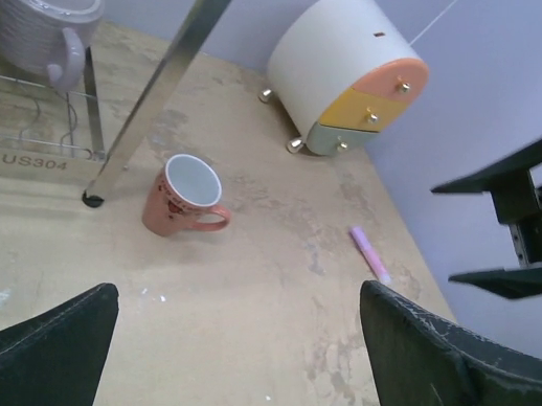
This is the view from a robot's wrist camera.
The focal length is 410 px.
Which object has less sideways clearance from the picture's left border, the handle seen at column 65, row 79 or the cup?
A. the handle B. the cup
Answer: A
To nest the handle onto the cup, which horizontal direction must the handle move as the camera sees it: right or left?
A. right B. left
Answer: A
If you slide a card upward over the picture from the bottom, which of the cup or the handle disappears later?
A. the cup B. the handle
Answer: B
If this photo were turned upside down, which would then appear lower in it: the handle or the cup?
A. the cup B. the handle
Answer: B
